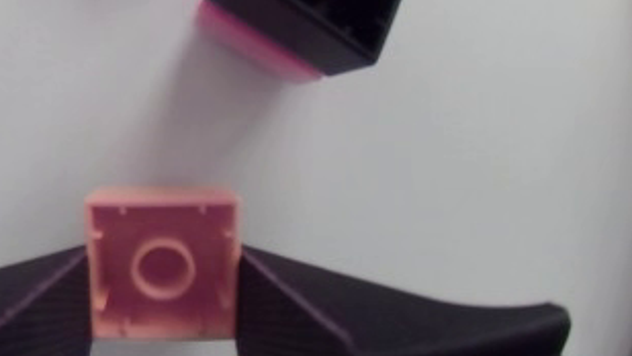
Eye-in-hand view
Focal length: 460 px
Who's closer to the camera, the point at (305,203) or the pink brick near (164,267)?
1: the pink brick near (164,267)
2: the point at (305,203)
1
What depth would a depth sensor at the camera report for the point at (371,7)?
1: 6 in
2: 12 in
3: 3 in
4: 23 in
3
Tell me how far it is between the point at (381,107) and the pink brick near (164,267).
1: 6 in
2: 2 in
3: 3 in
3
